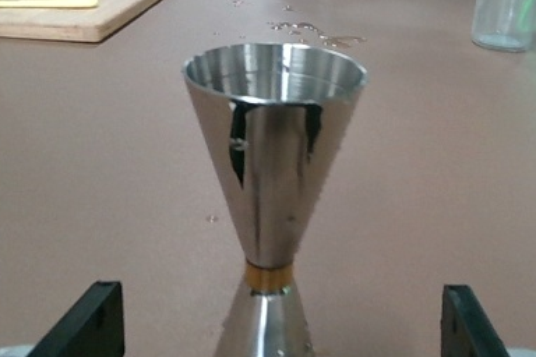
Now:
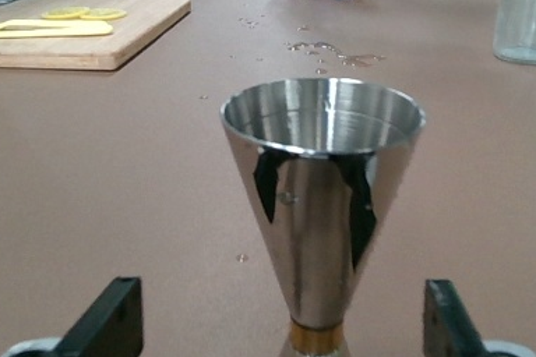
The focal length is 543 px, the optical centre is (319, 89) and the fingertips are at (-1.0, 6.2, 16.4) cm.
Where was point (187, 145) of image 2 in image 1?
[166, 115]
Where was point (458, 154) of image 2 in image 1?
[428, 133]
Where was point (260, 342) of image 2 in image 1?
[223, 292]
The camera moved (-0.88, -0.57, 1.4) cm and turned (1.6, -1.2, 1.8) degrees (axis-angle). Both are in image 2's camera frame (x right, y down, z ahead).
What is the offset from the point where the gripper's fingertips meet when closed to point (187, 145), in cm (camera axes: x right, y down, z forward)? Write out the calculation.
In image 1: (166, 115)
Lens distortion: small
Without the rotation = (166, 115) rotated by (-1.6, 1.2, -1.8) degrees = (179, 135)
Disparity in y = 135 − 145 = -10 px
Pixels from centre = 135 − 89 = 46 px
Depth = (focal length × move down − pixels from centre × move ahead) / disparity = (543 × (-0.57) − 46 × 1.4) / (-10) = (-309.51 − 64.4) / (-10) = -373.91 / (-10) = 37.4 cm
Right of the camera = (x − centre x) × depth / focal length = (187 − 319) × 37.4 / 543 = -9.1 cm
Down from the camera = (y − centre y) × depth / focal length = (145 − 89) × 37.4 / 543 = 3.9 cm
Offset = (right, down, depth) − fingertips = (-9.1, 3.9, 37.4) − (-1.0, 6.2, 16.4) = (-8.1, -2.3, 21.0) cm
Between the fingers? no
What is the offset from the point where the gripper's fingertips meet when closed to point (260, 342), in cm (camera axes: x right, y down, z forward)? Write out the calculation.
In image 1: (223, 292)
Lens distortion: small
Without the rotation = (223, 292) rotated by (-1.6, 1.2, -1.8) degrees = (240, 312)
Disparity in y = 312 − 342 = -30 px
Pixels from centre = 312 − 89 = 223 px
Depth = (focal length × move down − pixels from centre × move ahead) / disparity = (543 × (-0.57) − 223 × 1.4) / (-30) = (-309.51 − 312.2) / (-30) = -621.71 / (-30) = 20.7 cm
Right of the camera = (x − centre x) × depth / focal length = (260 − 319) × 20.7 / 543 = -2.2 cm
Down from the camera = (y − centre y) × depth / focal length = (342 − 89) × 20.7 / 543 = 9.6 cm
Offset = (right, down, depth) − fingertips = (-2.2, 9.6, 20.7) − (-1.0, 6.2, 16.4) = (-1.2, 3.4, 4.3) cm
Between the fingers? no
